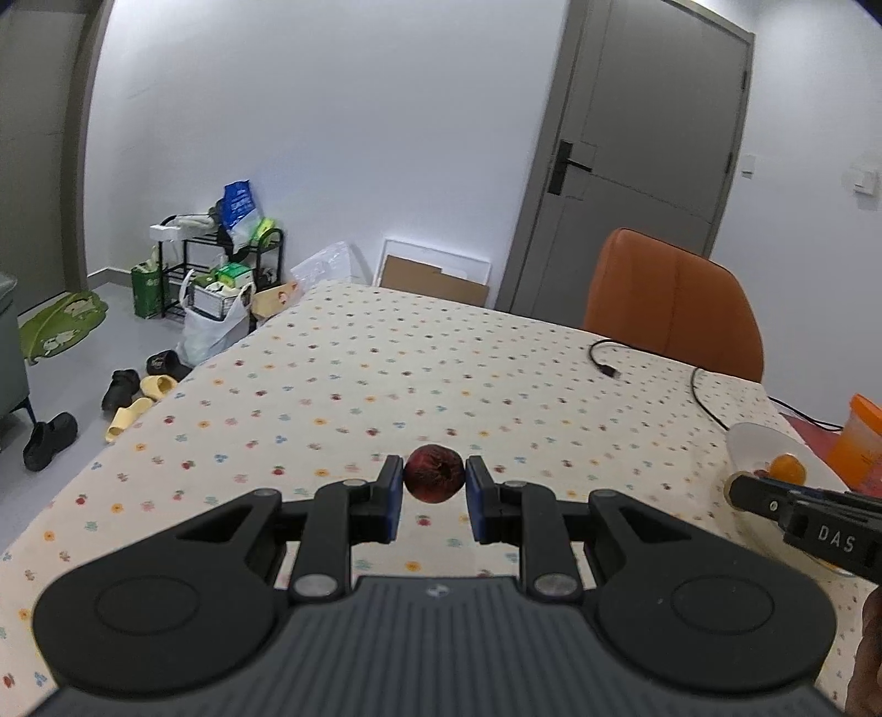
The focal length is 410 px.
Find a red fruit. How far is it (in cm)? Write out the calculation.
Position in the image: (433, 471)
Endpoints: (434, 444), (434, 503)
Apparent size = 503 - 444 = 59 px
Actual size ≈ 2.2 cm
Distance = focal length × actual size / apparent size = 410 × 2.2 / 59 = 15.3 cm
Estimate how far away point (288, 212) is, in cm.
167.9
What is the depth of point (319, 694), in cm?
3.7
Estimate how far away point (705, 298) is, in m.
0.682
